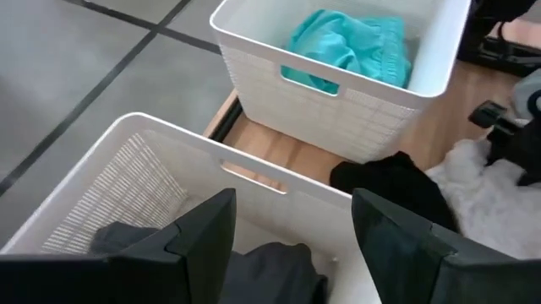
Forward distance along the tool axis, fingertips to the cloth at pixel (390, 176)?
[A] 0.467 m
[B] 0.202 m
[C] 0.132 m
[D] 0.307 m
Answer:
[D] 0.307 m
How much do the fingers need to go left or right to get in line with the cloth at pixel (390, 176)?
[A] left by 0.179 m
[B] right by 0.179 m
Answer:
[B] right by 0.179 m
